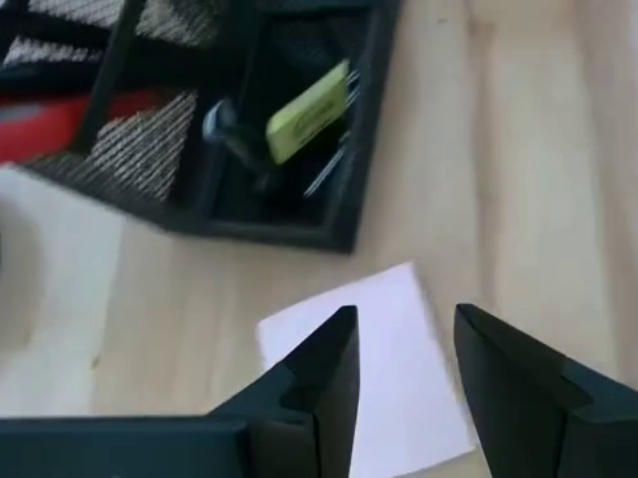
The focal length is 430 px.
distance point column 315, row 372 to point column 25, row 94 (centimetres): 12
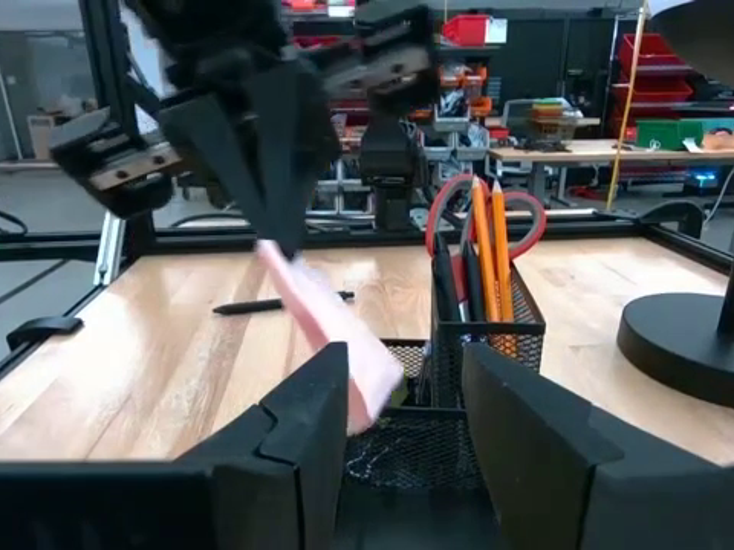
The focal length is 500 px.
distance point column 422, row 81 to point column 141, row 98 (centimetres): 50
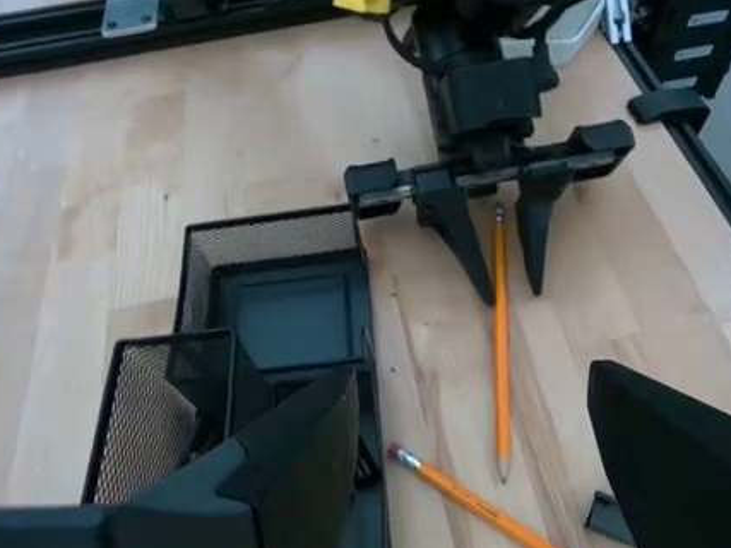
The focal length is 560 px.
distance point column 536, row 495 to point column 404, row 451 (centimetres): 7
